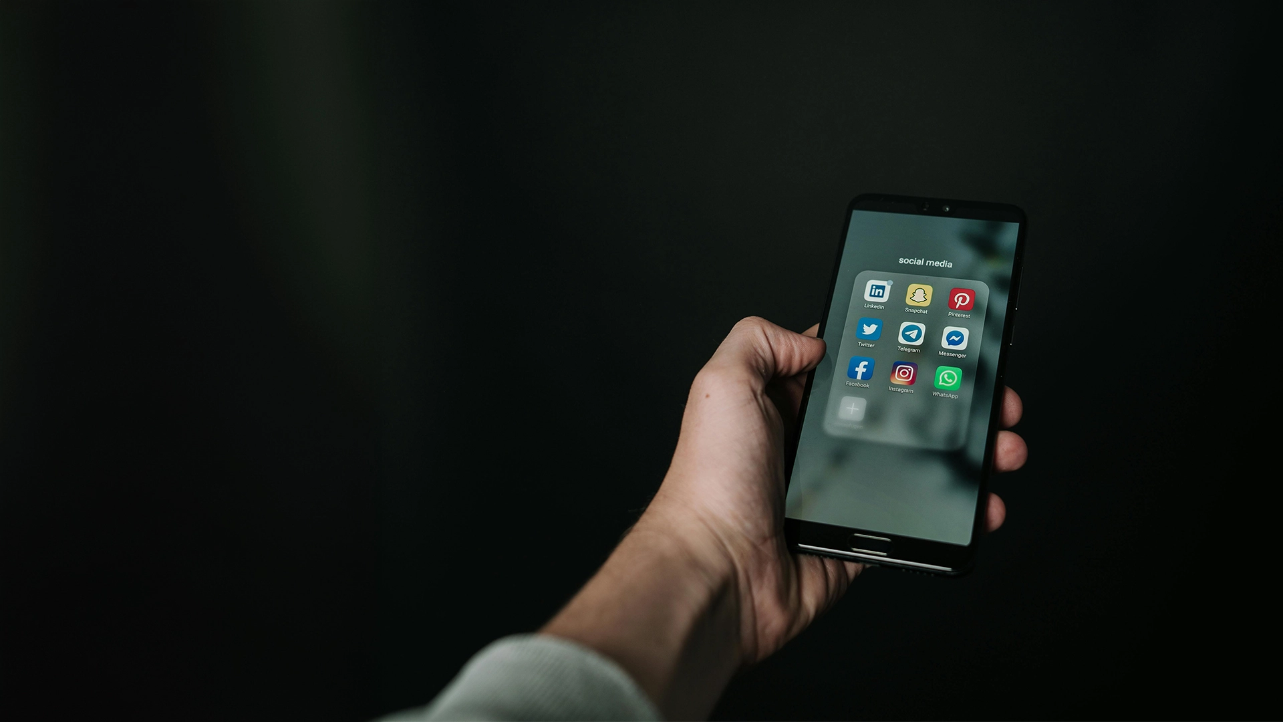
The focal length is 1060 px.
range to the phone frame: 0.421 meters
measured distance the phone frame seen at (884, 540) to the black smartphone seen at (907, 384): 0.071 meters
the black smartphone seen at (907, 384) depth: 0.454 meters
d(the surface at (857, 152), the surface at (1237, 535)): 0.297 meters
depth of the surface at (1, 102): 0.571 meters
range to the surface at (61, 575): 0.617 meters
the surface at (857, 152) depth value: 0.622 meters
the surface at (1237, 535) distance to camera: 0.580 meters
